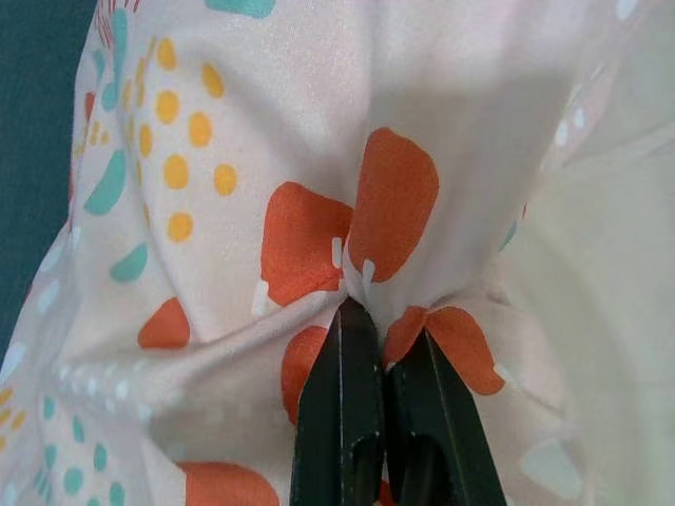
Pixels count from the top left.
- farther of point (421, 188) and point (317, 257): point (317, 257)
- dist point (510, 181) to point (151, 378) (centimeters): 8.8
- greater camera distance (point (151, 378), point (495, 127)): point (151, 378)
- proximity winner point (313, 299) vs point (510, 181): point (510, 181)
- line length point (421, 188) to point (317, 257) (centimeters): 4.1
